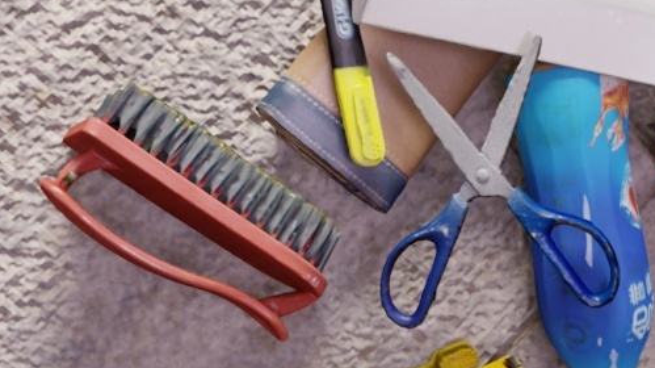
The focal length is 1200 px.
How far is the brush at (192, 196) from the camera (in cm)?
58.8
